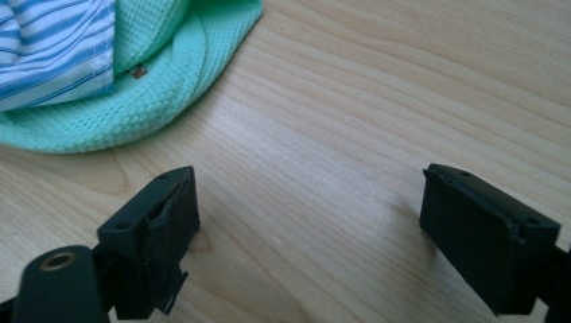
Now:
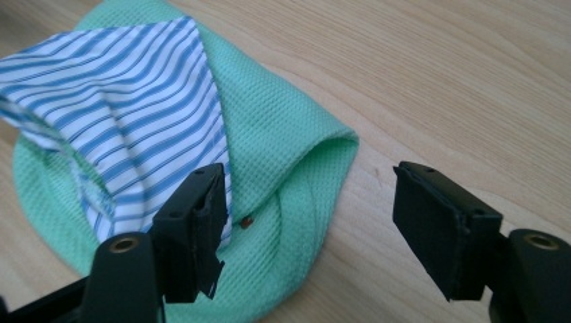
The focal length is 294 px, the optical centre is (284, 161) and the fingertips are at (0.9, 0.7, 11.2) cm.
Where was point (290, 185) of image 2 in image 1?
[184, 31]
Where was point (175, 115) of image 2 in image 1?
out of view
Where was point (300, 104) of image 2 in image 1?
out of view
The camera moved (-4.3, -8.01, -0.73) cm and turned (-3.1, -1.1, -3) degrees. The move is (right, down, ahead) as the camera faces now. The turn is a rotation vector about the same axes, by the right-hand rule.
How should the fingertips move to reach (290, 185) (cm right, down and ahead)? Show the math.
Same point in image 1: (184, 31)
Lens distortion: small
Corrected for the turn = (184, 31) rotated by (3.1, 1.1, 3) degrees = (195, 7)
Shift in y = 7 − 185 = -178 px
Pixels from centre = 7 − 161 = -154 px
Depth = (focal length × move down − pixels from centre × move ahead) ÷ shift = (294 × (-8.01) − (-154) × (-0.73)) ÷ (-178) = (-2354.94 − 112.42) ÷ (-178) = -2467.36 ÷ (-178) = 13.9 cm
Right of the camera = (x − centre x) × depth ÷ focal length = (290 − 284) × 13.9 ÷ 294 = 0.3 cm
Down from the camera = (y − centre y) × depth ÷ focal length = (185 − 161) × 13.9 ÷ 294 = 1.1 cm
Offset = (right, down, depth) − fingertips = (0.3, 1.1, 13.9) − (0.9, 0.7, 11.2) = (-0.6, 0.4, 2.7) cm
Between the fingers? no
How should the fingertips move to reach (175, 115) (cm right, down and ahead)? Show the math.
Same point in image 1: out of view, so can't triangulate
Estimated depth ≈ 14.6 cm
Right of the camera = (x − centre x) × depth ÷ focal length = (175 − 284) × 14.6 ÷ 294 = -5.4 cm
Down from the camera = (y − centre y) × depth ÷ focal length = (115 − 161) × 14.6 ÷ 294 = -2.3 cm
Offset = (right, down, depth) − fingertips = (-5.4, -2.3, 14.6) − (0.9, 0.7, 11.2) = (-6.3, -3.0, 3.4) cm
Between the fingers? no
